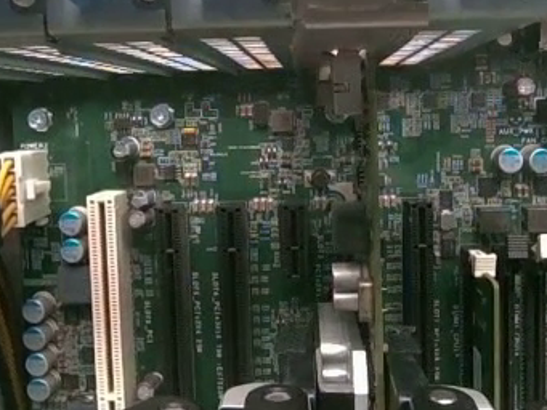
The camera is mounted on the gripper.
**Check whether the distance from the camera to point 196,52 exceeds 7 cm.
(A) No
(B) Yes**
B

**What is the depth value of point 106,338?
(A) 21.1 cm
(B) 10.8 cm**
A

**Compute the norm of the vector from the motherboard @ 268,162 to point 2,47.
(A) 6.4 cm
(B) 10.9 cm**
B

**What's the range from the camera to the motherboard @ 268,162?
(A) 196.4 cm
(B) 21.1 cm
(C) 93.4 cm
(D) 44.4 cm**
B

